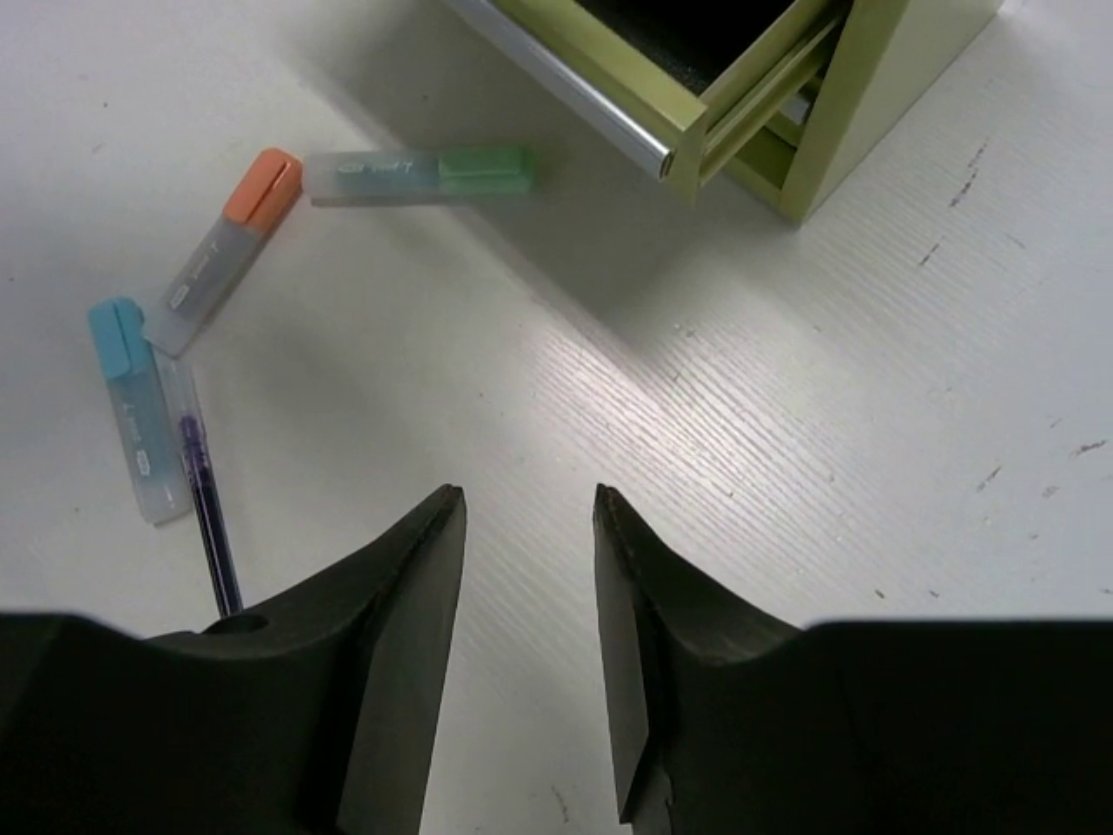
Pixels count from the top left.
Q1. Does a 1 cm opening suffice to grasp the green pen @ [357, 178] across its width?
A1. no

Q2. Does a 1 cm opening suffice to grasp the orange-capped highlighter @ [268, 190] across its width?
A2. no

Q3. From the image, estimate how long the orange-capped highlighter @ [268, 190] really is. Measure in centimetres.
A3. 11.8

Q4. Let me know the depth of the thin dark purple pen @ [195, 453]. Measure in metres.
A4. 0.334

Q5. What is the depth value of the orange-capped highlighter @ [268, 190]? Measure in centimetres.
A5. 34.2

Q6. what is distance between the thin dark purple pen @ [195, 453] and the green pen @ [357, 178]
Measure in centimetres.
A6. 15.8

